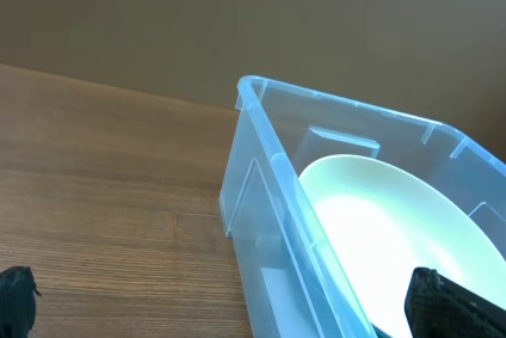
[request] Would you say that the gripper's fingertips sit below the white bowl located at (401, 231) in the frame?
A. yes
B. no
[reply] A
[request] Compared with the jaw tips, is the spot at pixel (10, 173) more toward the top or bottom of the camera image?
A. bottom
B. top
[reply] B
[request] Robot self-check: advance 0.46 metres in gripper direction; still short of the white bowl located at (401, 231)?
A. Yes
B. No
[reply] B
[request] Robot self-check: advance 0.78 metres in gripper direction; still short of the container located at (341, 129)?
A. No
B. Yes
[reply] A
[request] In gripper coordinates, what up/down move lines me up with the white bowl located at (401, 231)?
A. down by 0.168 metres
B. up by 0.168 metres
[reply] A
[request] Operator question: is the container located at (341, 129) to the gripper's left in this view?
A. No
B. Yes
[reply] A
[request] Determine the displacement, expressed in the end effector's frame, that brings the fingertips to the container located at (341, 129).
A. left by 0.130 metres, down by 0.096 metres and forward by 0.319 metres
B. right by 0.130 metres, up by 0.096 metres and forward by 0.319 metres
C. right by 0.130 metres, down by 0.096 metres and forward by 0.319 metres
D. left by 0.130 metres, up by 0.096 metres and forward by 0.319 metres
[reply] C
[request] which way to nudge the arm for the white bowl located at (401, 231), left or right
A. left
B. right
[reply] B
